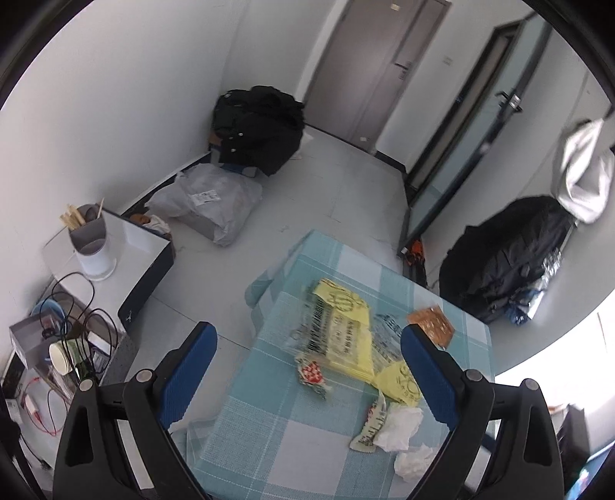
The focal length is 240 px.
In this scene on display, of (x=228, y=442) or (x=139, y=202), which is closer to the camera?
(x=228, y=442)

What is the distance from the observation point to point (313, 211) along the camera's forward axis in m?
1.177

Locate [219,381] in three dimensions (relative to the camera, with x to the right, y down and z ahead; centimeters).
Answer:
(-23.7, 32.0, 55.3)

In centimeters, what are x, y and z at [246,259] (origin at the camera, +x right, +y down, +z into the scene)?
(-22.0, -1.4, 84.2)

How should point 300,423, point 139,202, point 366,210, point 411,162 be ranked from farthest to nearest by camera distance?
1. point 411,162
2. point 366,210
3. point 139,202
4. point 300,423

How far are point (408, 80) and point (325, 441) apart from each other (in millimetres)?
2519

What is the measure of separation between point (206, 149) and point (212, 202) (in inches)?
19.01

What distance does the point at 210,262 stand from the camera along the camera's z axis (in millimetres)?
775

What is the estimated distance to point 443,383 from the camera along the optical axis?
0.065 m

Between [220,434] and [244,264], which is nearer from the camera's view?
[220,434]

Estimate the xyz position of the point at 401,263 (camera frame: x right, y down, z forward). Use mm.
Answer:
(493, 4, 1169)

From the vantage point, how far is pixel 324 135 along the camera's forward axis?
209.1 cm

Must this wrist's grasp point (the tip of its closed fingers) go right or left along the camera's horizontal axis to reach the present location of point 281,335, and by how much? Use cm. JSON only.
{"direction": "left", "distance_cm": 2.8}

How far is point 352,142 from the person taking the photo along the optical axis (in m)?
2.210

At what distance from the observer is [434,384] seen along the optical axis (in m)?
0.070

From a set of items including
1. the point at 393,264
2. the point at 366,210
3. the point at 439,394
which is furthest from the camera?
the point at 366,210

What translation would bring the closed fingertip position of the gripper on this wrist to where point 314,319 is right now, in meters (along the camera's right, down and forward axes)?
(0.009, 0.026, 0.122)

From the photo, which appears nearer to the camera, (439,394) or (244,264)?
(439,394)

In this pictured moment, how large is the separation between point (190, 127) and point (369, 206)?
1116 mm

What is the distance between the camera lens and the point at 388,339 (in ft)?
0.905

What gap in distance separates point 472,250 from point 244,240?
80.1cm

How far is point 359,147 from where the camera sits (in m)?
2.217

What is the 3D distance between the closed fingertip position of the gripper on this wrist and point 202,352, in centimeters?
6.1

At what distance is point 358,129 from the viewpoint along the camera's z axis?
2.093m

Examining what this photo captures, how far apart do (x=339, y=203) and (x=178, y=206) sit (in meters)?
0.885

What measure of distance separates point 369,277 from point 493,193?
79.2cm

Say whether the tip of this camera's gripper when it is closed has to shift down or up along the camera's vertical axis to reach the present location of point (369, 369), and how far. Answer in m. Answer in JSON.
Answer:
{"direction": "down", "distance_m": 0.078}
